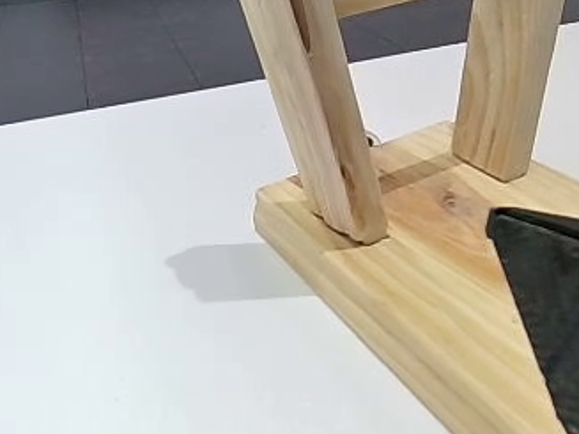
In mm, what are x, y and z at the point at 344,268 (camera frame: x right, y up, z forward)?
(26, -25, 257)

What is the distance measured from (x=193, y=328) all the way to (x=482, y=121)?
0.196 metres

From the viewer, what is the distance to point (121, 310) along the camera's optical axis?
10.40 inches

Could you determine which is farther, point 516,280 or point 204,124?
point 204,124

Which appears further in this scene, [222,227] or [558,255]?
[222,227]

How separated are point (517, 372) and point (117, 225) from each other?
236 millimetres

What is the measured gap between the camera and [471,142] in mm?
321

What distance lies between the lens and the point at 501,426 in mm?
180

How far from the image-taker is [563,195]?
0.296m

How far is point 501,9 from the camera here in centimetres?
27.3

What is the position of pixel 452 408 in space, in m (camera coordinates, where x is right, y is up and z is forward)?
(0.059, -0.070, 0.198)

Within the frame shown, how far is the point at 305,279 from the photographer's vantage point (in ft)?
0.911

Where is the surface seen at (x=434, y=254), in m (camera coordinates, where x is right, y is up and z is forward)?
(0.069, -0.018, 0.260)

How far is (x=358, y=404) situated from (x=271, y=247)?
0.115m

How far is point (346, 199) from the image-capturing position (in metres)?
0.253

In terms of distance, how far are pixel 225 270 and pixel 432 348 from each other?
0.398ft

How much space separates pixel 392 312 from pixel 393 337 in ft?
0.034

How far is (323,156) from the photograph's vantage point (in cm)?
24.3

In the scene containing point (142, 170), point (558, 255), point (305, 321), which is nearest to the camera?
point (558, 255)

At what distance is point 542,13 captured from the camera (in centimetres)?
26.2

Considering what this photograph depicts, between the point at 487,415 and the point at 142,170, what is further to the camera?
the point at 142,170

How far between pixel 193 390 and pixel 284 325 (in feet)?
0.171

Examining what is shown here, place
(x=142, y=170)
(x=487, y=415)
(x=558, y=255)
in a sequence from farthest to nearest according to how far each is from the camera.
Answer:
(x=142, y=170) → (x=487, y=415) → (x=558, y=255)
